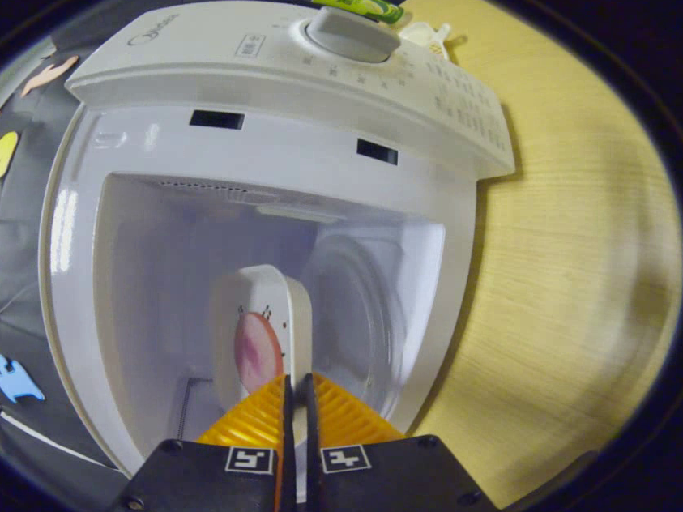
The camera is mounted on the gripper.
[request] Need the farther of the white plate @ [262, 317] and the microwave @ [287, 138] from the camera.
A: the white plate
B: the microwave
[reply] A
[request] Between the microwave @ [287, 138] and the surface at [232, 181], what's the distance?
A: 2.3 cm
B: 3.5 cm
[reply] B
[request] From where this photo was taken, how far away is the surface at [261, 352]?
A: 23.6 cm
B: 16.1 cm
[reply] B
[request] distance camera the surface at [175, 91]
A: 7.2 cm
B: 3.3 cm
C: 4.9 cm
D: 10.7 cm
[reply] A
